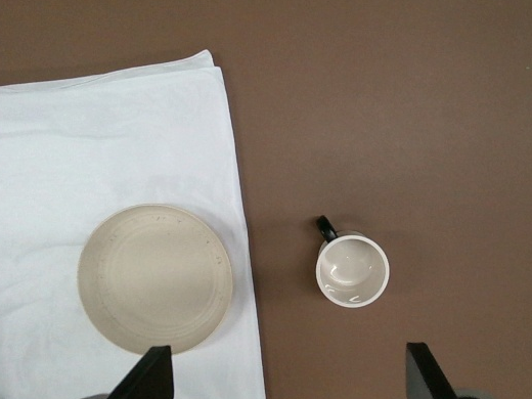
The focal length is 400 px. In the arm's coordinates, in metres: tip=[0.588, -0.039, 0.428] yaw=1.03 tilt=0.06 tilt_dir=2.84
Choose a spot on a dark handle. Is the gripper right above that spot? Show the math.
Dark handle: pixel (323, 223)
Going straight down, the gripper lands at: (309, 230)
Offset right in the image ≈ 0.020 m
Offset up in the image ≈ 0.015 m
Image right, in the arm's axes = (cos(yaw), sin(yaw)) = (cos(1.03), sin(1.03)) = (0.515, 0.857)
Image up, in the arm's axes = (-sin(yaw), cos(yaw)) = (-0.857, 0.515)
Move = offset right × image right + offset up × image up = 0.020 × (0.515, 0.857) + 0.015 × (-0.857, 0.515) = (-0.003, 0.025) m
New position = tip + move = (0.588, -0.039) + (-0.003, 0.025) = (0.585, -0.014) m
Distance to move = √((-0.003)² + 0.025²) = 0.025 m
Lined up (within 0.02 m)? 0.025 ≥ 0.02, so no
